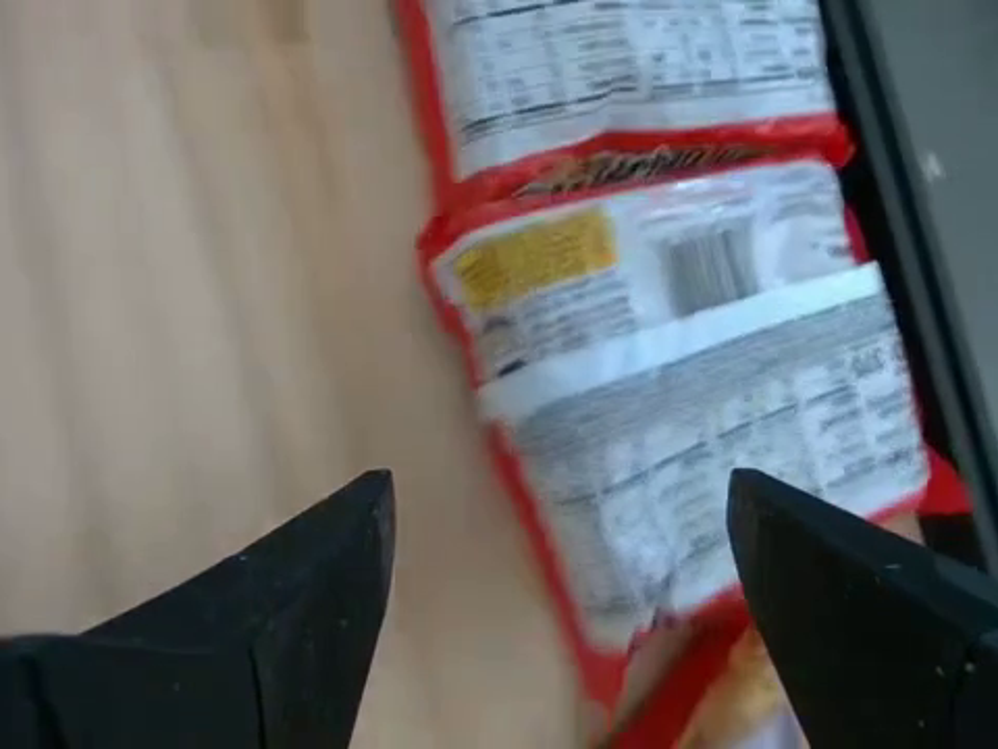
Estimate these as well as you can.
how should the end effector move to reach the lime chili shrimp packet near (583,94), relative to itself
0.8 cm right, 6.2 cm up and 8.1 cm forward
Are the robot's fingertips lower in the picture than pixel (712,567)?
no
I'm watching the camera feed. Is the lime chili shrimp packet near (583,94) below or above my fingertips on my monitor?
above
